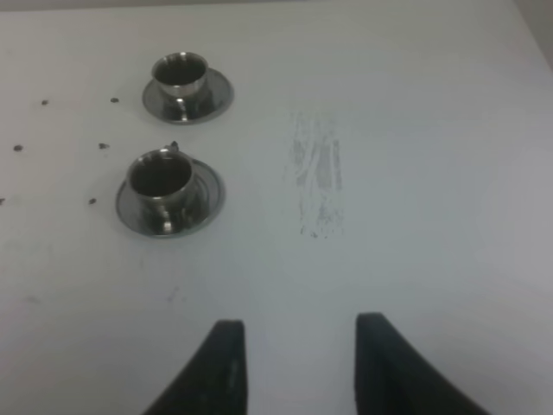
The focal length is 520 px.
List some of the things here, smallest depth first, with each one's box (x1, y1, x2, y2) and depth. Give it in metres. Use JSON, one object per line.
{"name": "metal cup", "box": [126, 146, 197, 234], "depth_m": 0.457}
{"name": "metal saucer", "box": [116, 160, 225, 238], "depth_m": 0.467}
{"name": "metal cup", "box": [152, 52, 208, 100], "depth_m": 0.552}
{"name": "metal saucer", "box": [143, 68, 233, 124], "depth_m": 0.557}

